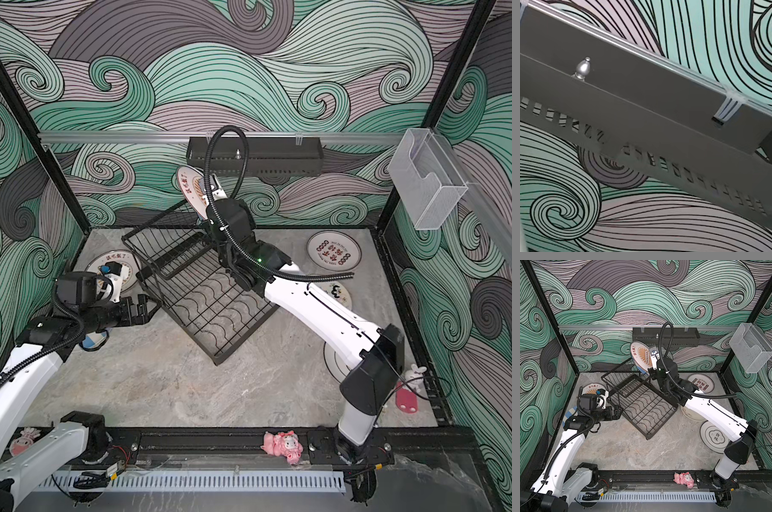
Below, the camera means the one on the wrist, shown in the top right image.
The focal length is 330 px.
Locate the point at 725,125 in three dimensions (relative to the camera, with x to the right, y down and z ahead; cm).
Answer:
(8.7, -0.1, 46.5)

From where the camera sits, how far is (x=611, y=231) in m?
0.604

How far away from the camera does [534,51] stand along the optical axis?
0.380m

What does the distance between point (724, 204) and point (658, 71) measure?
0.151 m

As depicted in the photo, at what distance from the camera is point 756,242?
2.087ft

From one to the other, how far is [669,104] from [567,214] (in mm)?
270

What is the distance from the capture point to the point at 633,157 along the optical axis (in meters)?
0.326

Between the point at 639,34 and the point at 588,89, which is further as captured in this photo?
the point at 639,34

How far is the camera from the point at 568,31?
37.5 cm

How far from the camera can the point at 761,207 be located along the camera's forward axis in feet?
1.214

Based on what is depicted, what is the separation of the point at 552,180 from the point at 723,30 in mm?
317

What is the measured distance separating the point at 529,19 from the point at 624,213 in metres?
0.353

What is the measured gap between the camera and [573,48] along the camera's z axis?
0.385 meters

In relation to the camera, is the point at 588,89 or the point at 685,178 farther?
the point at 685,178

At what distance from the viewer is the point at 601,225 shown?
0.595 m

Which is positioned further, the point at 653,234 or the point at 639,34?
the point at 653,234

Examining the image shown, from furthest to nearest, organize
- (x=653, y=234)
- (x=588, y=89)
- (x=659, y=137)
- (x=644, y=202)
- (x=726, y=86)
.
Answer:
(x=653, y=234)
(x=644, y=202)
(x=726, y=86)
(x=659, y=137)
(x=588, y=89)

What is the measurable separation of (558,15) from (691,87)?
17.5 cm

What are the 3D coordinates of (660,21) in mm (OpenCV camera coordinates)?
(13, -118, 426)

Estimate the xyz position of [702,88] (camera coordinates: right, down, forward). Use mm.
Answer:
(58, -42, 435)

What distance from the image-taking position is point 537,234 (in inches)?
23.21

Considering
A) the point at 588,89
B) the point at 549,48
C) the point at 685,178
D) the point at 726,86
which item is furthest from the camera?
the point at 726,86

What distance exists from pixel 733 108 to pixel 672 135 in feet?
0.519
